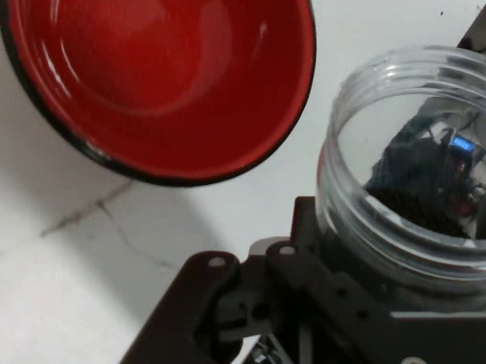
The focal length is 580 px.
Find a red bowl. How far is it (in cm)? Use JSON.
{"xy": [153, 42], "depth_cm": 31.8}
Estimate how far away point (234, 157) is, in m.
0.286
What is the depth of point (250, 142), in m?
0.297
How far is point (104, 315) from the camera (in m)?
0.314
